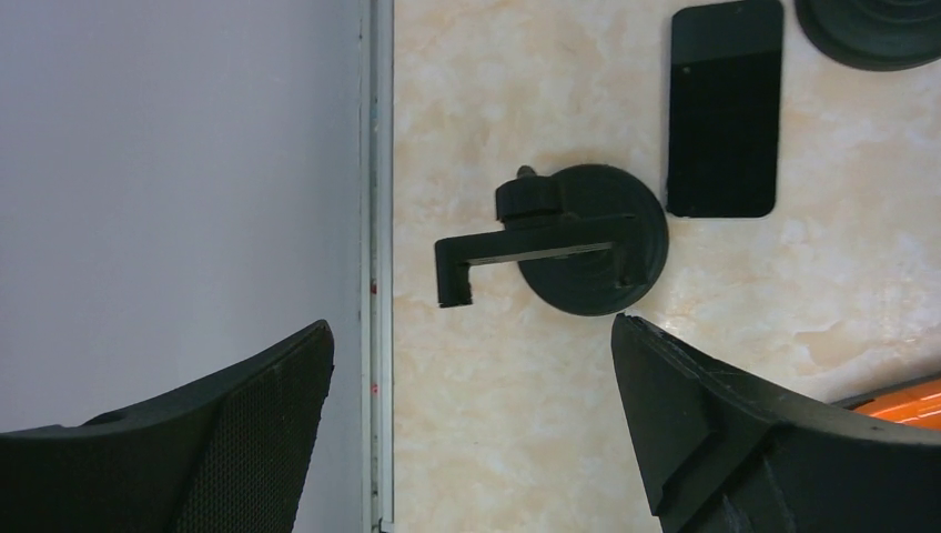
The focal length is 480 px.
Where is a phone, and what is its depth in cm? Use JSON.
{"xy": [727, 41], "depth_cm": 32.2}
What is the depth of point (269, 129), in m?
0.352
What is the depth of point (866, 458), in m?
0.055
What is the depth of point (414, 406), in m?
0.414
